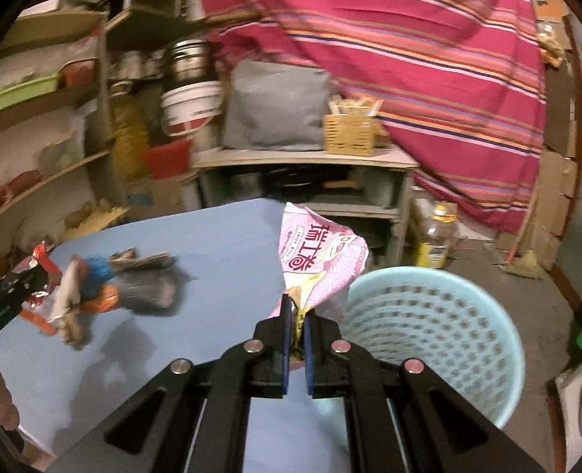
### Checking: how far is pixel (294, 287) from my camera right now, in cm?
The estimated depth of pixel (294, 287) from the camera is 12.5 centimetres.

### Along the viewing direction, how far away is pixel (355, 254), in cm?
In this image, the depth of pixel (355, 254) is roughly 12.1 centimetres.

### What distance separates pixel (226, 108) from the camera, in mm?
From the viewpoint of this photo, pixel (226, 108) is 965 millimetres away.

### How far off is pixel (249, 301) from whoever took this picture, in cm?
Pixel (249, 301) lies at roughly 28.6 centimetres from the camera.

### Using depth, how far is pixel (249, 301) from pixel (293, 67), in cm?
The distance of pixel (249, 301) from pixel (293, 67) is about 76.2 centimetres.

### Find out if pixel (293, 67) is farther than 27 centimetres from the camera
yes

